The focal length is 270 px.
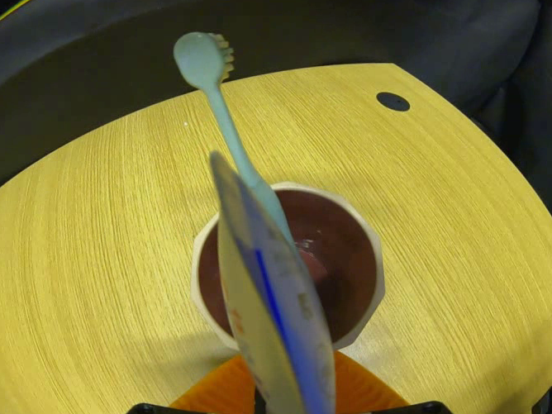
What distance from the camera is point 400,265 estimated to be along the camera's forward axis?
228 millimetres

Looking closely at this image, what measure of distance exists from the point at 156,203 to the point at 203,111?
0.547ft

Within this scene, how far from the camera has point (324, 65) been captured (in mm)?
399

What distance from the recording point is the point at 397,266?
227 millimetres

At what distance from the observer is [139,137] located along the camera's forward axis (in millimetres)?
311

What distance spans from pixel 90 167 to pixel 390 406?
0.40 meters

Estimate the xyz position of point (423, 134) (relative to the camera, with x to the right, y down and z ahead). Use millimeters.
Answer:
(204, -124, 322)

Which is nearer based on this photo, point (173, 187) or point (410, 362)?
point (410, 362)

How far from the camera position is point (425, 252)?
234mm

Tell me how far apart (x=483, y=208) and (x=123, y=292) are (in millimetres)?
431

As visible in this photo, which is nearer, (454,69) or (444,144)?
(444,144)

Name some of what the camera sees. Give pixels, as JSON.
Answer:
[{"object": "toothpaste", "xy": [275, 308]}]

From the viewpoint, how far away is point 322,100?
0.34m

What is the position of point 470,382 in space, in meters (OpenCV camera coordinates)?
(0.205, 0.202, 0.160)

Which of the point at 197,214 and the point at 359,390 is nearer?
the point at 359,390

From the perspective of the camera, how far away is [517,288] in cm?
21.3

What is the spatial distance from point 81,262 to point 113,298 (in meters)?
0.06

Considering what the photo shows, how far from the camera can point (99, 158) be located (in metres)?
0.29
